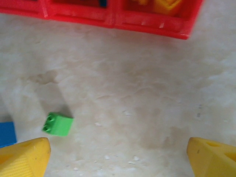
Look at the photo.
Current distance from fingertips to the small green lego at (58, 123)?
That's about 165 millimeters.
